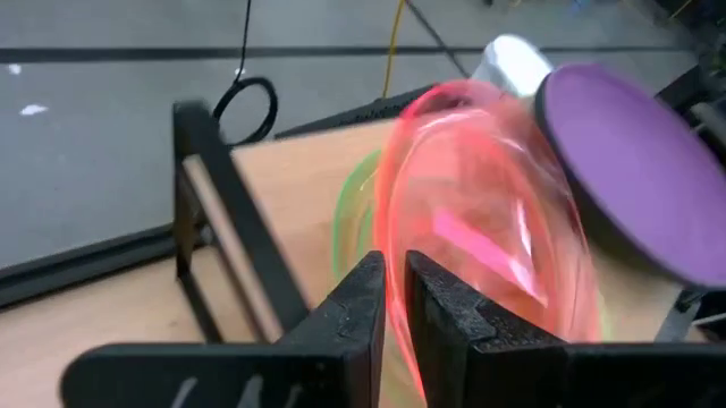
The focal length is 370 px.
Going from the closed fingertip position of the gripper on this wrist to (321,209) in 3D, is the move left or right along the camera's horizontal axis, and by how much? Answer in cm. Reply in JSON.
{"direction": "left", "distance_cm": 2.9}

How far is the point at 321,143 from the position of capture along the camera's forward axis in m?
0.180

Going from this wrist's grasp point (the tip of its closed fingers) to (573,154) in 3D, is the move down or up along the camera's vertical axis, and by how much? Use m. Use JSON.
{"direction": "up", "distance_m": 0.053}

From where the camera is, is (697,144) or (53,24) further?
(53,24)

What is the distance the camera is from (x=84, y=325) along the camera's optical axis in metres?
0.221

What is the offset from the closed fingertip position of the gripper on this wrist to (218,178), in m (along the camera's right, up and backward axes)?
(-0.056, 0.028, -0.004)

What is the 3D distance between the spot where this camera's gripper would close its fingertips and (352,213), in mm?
59

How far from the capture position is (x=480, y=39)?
2638 mm

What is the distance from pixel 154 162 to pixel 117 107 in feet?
0.818

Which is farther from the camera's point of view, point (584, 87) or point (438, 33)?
point (438, 33)

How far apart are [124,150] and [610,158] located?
1.310m

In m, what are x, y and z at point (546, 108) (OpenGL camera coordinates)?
(0.120, 0.066, -0.244)

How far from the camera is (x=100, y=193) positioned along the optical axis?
3.482 feet

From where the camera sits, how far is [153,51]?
4.643ft

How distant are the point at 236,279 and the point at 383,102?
0.815m

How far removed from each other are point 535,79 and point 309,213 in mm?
1303

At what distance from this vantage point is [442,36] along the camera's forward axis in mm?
2425

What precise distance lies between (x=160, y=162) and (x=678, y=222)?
1.300m

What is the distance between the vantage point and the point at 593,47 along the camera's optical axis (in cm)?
356.6

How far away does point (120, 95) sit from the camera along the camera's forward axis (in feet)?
4.117

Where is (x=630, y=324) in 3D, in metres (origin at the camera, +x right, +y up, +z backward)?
(0.152, -0.067, -0.209)

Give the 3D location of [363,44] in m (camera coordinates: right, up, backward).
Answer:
(-0.012, 0.892, -2.008)

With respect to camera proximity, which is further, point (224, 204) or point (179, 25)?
point (179, 25)

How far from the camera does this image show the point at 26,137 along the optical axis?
1.055 m

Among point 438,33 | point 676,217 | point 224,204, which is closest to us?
point 224,204

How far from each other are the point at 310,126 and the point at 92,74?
1.006 m

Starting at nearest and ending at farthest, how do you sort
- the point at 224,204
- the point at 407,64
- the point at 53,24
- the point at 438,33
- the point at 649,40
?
the point at 224,204
the point at 53,24
the point at 407,64
the point at 438,33
the point at 649,40
